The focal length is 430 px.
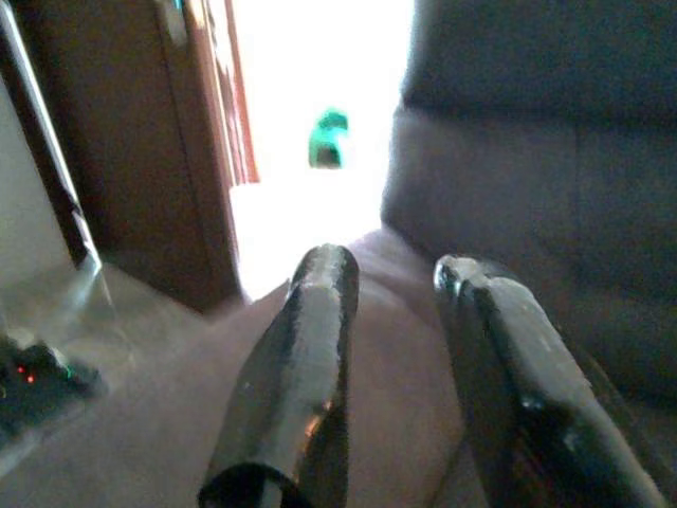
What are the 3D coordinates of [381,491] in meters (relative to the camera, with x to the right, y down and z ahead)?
(0.035, 0.199, 0.346)

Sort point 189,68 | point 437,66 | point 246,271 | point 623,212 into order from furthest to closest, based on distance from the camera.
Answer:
point 246,271 > point 189,68 > point 437,66 > point 623,212

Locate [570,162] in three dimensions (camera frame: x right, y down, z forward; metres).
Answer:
(0.270, -0.100, 0.492)

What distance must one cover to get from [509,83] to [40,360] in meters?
0.960

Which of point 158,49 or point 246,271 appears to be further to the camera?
point 246,271

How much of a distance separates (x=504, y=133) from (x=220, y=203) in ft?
2.335

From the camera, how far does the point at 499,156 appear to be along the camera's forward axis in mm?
524

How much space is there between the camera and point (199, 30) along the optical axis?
0.894 meters

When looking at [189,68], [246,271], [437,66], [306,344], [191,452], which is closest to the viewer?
[306,344]

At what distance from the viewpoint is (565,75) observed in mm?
484

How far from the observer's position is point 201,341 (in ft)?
1.358

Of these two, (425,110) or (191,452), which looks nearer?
(191,452)

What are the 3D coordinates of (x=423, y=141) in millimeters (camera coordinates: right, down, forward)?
(115, -145, 577)

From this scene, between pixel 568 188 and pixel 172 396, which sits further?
pixel 568 188

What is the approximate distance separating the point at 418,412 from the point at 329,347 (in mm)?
389

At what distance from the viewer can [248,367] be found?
6.2 centimetres

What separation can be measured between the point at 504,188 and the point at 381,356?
0.259 m

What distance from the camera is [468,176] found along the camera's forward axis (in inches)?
21.25

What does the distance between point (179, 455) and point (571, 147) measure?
50.8cm

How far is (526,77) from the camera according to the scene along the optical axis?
505 millimetres

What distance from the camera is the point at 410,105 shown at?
1.982ft

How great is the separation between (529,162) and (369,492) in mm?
401

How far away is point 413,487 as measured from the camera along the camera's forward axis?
0.375 meters
